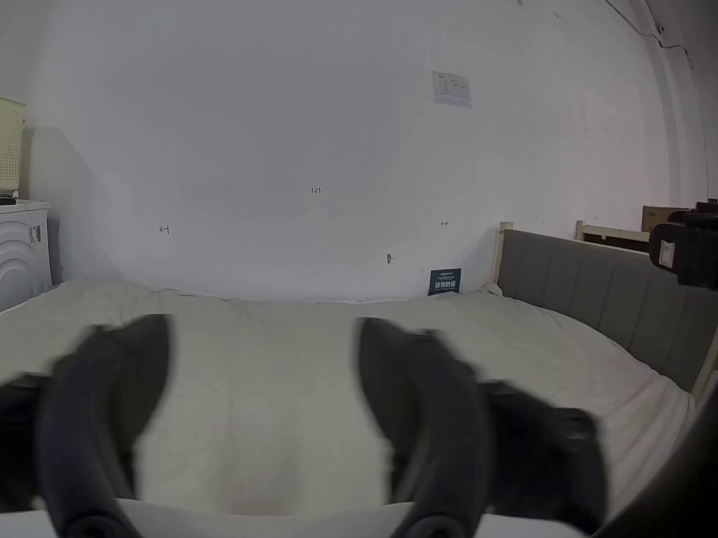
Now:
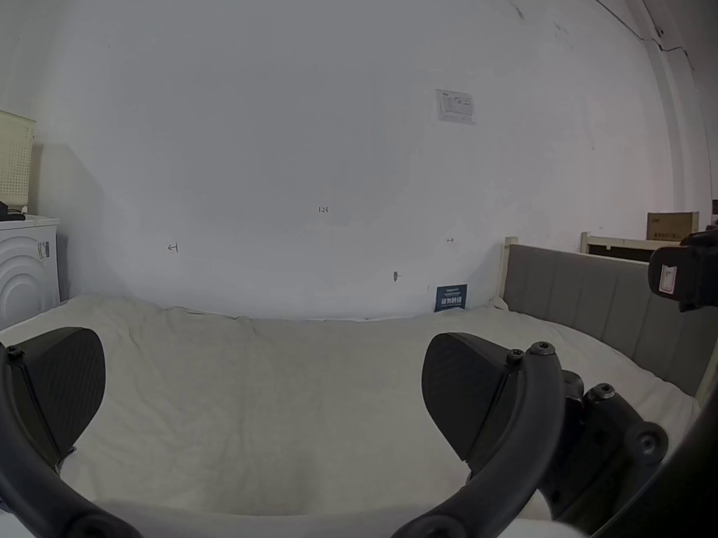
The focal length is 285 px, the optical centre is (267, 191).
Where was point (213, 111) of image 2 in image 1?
[205, 91]
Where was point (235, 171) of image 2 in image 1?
[227, 151]
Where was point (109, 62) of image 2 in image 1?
[100, 43]
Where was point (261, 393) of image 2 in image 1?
[251, 375]
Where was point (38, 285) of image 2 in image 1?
[30, 270]
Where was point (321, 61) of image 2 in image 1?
[315, 41]
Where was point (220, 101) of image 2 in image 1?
[212, 81]
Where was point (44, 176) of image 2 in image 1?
[35, 160]
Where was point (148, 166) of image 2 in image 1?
[139, 147]
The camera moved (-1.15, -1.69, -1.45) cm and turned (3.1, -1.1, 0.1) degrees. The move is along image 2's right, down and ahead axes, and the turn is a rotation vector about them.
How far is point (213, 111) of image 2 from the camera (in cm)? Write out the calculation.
Same point in image 1: (205, 91)
Lens distortion: small
Corrected for the turn = (205, 91) rotated by (-3.1, 1.1, -0.1) degrees = (212, 108)
Disparity in y = 108 − 111 = -3 px, too small to triangulate
Depth ≈ 122.3 cm
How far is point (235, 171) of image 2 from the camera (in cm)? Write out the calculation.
Same point in image 1: (227, 151)
Lens distortion: small
Corrected for the turn = (227, 151) rotated by (-3.1, 1.1, -0.1) degrees = (233, 167)
Disparity in y = 167 − 171 = -4 px, too small to triangulate
Depth ≈ 120.4 cm
